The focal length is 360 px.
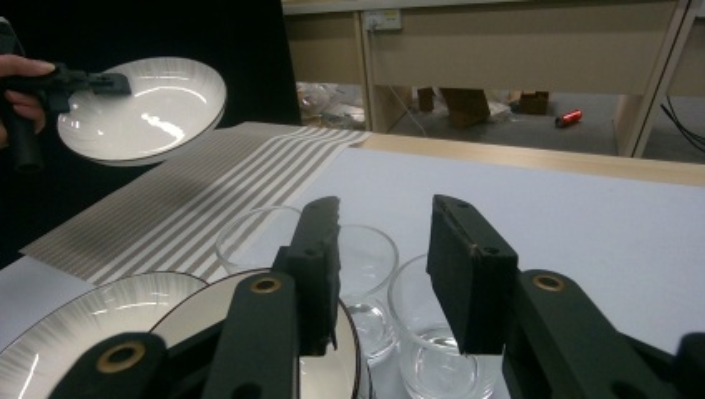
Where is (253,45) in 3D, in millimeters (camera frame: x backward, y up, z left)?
(-1334, 571, 366)

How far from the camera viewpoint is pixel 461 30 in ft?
5.021

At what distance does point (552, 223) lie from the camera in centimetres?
37.2

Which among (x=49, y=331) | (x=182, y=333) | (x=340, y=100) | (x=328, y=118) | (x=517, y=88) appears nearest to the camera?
(x=182, y=333)

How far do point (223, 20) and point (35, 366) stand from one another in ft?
3.809

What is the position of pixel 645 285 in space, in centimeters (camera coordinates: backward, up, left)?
(-29.8, -7.1, -24.4)

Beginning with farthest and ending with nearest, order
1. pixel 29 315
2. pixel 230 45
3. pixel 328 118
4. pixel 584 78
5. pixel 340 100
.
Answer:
pixel 340 100
pixel 328 118
pixel 584 78
pixel 230 45
pixel 29 315

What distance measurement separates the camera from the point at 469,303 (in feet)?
0.254

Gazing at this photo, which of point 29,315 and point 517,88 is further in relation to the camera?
point 517,88

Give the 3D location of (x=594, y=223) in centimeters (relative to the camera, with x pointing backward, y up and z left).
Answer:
(-36.4, -2.4, -24.5)

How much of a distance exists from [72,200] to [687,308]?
0.937 metres

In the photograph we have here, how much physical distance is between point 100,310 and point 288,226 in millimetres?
179

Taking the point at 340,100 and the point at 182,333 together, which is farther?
the point at 340,100

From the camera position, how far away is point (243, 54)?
1300 mm

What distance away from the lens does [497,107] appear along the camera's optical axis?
2.118 meters

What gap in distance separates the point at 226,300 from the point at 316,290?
13.2 cm

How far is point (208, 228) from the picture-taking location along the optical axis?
1.449 ft

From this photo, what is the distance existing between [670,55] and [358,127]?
1383mm

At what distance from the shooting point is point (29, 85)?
37.9 cm

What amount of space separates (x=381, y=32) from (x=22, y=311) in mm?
1664

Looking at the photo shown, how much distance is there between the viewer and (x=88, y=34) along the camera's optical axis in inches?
30.70

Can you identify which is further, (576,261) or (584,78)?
(584,78)

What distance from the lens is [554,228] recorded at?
1.200 ft
